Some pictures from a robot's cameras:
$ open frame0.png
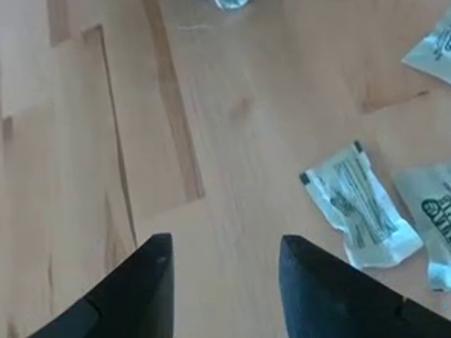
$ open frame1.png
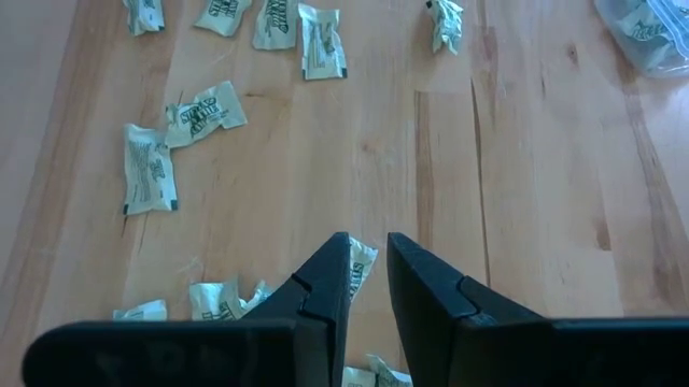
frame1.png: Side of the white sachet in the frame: left.
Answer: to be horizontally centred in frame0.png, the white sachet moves left.
